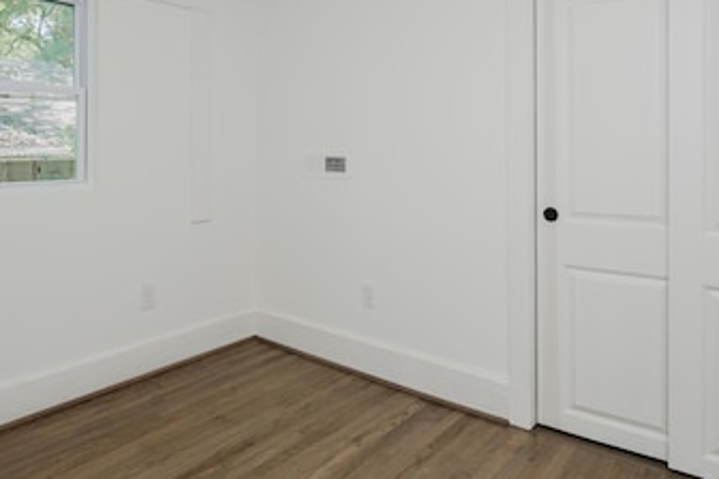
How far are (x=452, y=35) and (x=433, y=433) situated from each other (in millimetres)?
1995

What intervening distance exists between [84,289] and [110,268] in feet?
0.59

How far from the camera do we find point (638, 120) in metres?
2.62

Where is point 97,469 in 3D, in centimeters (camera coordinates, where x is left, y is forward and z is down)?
(112, 249, 96)

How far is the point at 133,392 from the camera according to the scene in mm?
3220

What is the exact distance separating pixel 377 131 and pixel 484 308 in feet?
3.80

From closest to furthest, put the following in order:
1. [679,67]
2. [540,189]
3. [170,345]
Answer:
[679,67]
[540,189]
[170,345]

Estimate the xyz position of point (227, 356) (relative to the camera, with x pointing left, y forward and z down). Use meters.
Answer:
(0.86, 3.79, 0.74)

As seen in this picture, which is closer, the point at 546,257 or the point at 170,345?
the point at 546,257

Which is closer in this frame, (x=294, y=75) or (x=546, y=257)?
(x=546, y=257)

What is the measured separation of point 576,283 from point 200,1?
2.69 metres

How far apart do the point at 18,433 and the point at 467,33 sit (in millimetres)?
2949

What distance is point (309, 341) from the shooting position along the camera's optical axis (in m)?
3.83

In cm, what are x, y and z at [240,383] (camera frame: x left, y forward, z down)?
(69, 338, 81)

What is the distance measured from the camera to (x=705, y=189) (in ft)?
8.09

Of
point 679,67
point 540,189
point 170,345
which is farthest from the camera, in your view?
point 170,345

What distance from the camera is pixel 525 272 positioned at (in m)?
2.92

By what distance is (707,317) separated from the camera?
8.27 feet

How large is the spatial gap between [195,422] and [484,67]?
228 cm

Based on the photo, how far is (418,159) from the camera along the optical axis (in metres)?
3.24

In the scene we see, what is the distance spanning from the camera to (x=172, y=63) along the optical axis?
338cm

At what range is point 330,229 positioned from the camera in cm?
369

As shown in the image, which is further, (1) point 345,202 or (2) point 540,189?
(1) point 345,202
